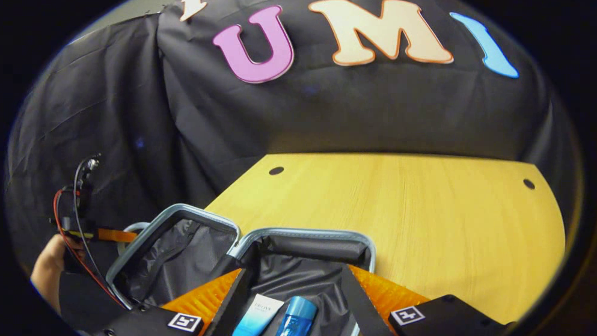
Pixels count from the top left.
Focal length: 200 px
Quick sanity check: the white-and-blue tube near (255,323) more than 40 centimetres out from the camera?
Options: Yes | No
No

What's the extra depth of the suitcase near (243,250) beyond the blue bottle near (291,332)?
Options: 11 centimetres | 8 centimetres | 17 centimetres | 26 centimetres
11 centimetres

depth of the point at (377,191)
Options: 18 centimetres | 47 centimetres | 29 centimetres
47 centimetres

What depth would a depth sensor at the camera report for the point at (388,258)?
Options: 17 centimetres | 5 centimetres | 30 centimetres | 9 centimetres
30 centimetres

